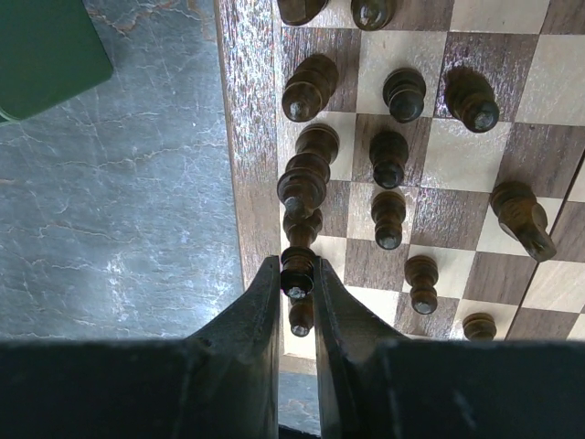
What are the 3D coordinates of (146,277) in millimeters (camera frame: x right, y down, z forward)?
(-99, 39, 270)

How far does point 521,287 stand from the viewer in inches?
7.30

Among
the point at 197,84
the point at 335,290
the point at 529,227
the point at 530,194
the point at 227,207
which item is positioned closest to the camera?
the point at 335,290

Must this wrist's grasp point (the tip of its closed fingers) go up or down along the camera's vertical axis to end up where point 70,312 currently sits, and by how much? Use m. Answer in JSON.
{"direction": "down", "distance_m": 0.054}

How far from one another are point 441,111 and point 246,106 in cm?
7.8

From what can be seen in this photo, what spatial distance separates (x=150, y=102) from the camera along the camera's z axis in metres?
0.199

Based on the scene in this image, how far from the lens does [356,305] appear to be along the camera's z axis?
0.316 ft

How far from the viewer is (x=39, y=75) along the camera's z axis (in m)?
0.152

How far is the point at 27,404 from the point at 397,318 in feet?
0.658

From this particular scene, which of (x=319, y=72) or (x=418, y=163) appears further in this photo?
(x=418, y=163)

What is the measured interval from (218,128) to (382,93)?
0.290 feet

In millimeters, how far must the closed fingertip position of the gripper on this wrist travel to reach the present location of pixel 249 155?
58

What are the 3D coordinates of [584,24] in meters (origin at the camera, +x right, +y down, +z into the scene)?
(0.096, -0.064, 0.125)

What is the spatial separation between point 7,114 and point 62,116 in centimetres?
8.2

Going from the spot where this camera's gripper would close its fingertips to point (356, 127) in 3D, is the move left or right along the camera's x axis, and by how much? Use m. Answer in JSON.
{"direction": "right", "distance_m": 0.024}

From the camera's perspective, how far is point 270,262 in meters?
0.138

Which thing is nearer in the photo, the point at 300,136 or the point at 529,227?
the point at 529,227

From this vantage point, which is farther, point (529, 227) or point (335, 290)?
point (529, 227)

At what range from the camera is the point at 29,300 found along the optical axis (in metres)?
0.309

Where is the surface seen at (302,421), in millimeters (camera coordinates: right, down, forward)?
(8, 171, 332)

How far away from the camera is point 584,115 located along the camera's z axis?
14.0 cm

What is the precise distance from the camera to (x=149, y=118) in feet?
0.669

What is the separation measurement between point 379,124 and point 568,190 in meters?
0.081

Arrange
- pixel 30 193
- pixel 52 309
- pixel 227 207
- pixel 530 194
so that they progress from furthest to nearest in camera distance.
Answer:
pixel 52 309 > pixel 30 193 > pixel 227 207 > pixel 530 194

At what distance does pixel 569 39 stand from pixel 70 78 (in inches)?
7.45

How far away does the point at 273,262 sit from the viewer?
13.7 centimetres

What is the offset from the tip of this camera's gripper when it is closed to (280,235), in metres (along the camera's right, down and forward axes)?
(-0.008, -0.010, 0.048)
